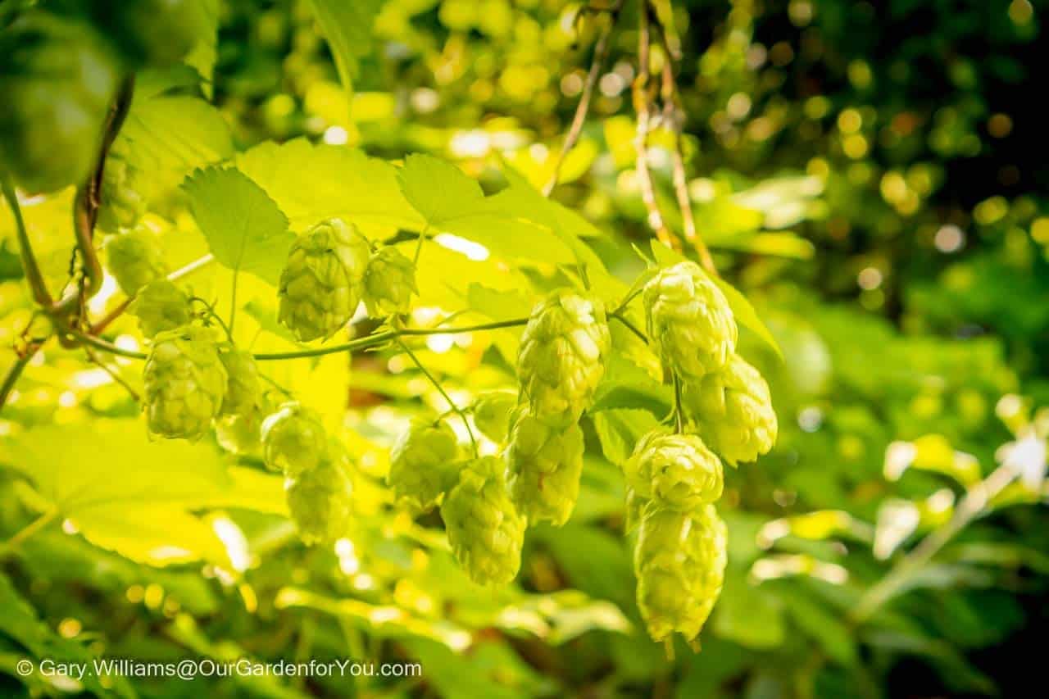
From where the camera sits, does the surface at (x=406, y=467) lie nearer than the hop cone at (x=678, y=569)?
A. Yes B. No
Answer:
B.
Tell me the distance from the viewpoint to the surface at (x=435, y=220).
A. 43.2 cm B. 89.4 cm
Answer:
A.
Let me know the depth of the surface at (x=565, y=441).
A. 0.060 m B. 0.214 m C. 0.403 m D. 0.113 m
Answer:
C.
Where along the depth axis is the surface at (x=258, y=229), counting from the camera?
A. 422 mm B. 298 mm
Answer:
A.
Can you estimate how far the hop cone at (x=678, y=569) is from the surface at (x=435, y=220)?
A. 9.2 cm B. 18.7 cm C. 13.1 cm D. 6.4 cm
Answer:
C.
